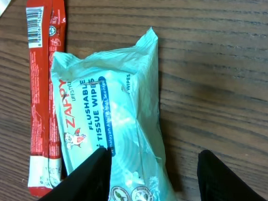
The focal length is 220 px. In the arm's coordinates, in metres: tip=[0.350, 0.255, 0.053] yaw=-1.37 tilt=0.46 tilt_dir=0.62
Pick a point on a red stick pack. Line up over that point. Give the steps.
Red stick pack: pixel (43, 80)
Spot straight below the gripper: (173, 128)
Gap right in the image ≈ -0.098 m
Gap up in the image ≈ 0.032 m
Image right, in the arm's axes = (cos(yaw), sin(yaw)) = (cos(-1.37), sin(-1.37)) = (0.199, -0.980)
Image up, in the arm's axes = (-sin(yaw), cos(yaw)) = (0.980, 0.199)
Move = gap right × image right + gap up × image up = -0.098 × (0.199, -0.980) + 0.032 × (0.980, 0.199) = (0.012, 0.102) m
New position = tip + move = (0.350, 0.255) + (0.012, 0.102) = (0.362, 0.357) m
Distance to move = √(0.012² + 0.102²) = 0.103 m
Lined up already (within 0.02 m)? 0.103 ≥ 0.02, so no
